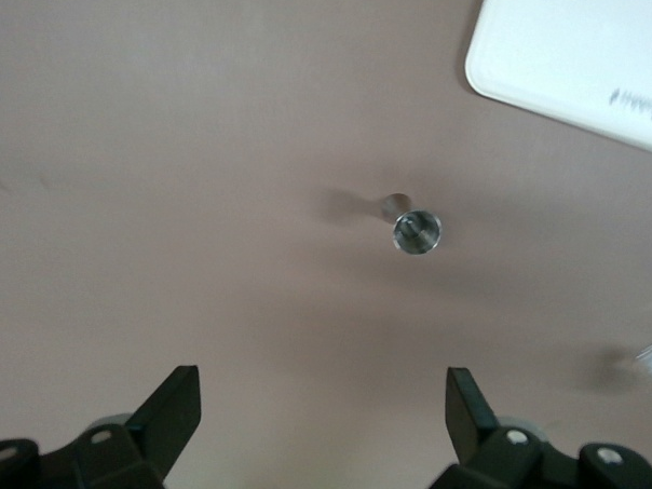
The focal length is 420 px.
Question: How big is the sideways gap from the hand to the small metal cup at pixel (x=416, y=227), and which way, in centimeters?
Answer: 7.7 cm to the right

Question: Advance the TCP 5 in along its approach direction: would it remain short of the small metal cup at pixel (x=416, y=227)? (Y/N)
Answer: Y

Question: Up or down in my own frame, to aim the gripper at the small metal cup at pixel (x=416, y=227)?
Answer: up

